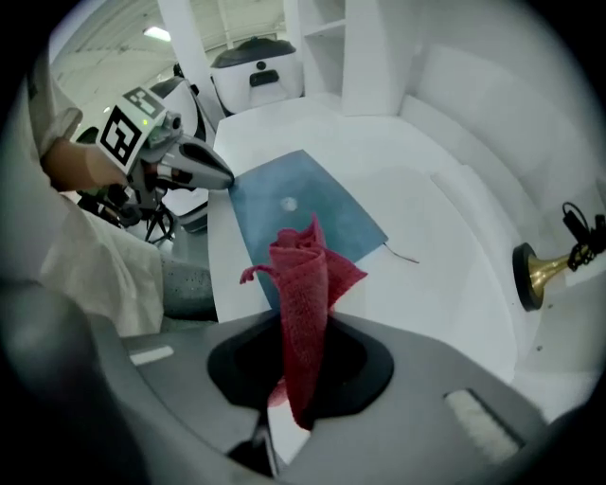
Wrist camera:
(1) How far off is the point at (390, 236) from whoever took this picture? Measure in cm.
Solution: Roughly 16.1 cm.
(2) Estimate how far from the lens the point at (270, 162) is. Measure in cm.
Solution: It's about 23.0 cm away.
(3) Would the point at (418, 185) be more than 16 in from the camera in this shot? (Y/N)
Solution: N
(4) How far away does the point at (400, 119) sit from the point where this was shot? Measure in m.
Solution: Approximately 0.321 m.
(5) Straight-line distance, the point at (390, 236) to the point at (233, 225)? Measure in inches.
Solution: ~8.0 in
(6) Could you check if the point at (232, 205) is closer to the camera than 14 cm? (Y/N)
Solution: N
